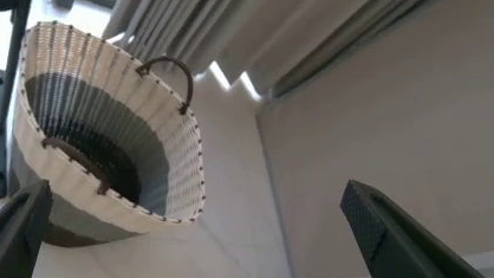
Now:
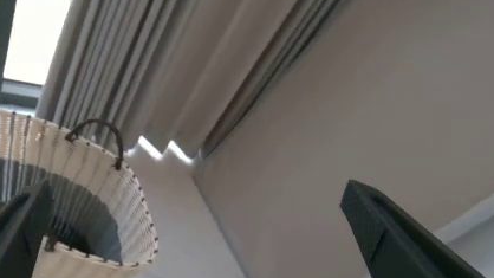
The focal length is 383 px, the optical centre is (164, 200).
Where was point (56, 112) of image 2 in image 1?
[131, 21]
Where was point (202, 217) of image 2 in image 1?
[255, 161]
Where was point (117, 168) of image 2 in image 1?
[181, 113]
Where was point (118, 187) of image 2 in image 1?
[178, 131]
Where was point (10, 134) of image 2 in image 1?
[81, 54]
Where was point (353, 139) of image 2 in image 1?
[446, 125]
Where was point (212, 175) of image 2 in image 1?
[277, 120]
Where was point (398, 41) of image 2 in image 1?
out of view
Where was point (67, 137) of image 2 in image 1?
[138, 70]
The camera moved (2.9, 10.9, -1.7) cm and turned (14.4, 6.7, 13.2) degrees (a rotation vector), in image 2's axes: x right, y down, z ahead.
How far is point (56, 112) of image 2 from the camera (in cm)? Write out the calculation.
Match in image 1: (131, 21)
Lens distortion: small
Without the rotation = (131, 21) rotated by (-14.4, -6.7, -13.2) degrees = (62, 141)
Shift in y = 141 - 112 = 29 px
Pixels from centre = 141 - 200 = -59 px
Depth = (focal length * move down - pixels from centre * move ahead) / shift = (383 * 10.9 - (-59) * (-1.7)) / 29 = (4174.7 - 100.3) / 29 = 4074.4 / 29 = 140.5 cm
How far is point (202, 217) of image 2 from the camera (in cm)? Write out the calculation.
Match in image 1: (255, 161)
Lens distortion: small
Without the rotation = (255, 161) rotated by (-14.4, -6.7, -13.2) degrees = (209, 243)
Shift in y = 243 - 217 = 26 px
Pixels from centre = 243 - 200 = 43 px
Depth = (focal length * move down - pixels from centre * move ahead) / shift = (383 * 10.9 - 43 * (-1.7)) / 26 = (4174.7 - (-73.1)) / 26 = 4247.8 / 26 = 163.4 cm
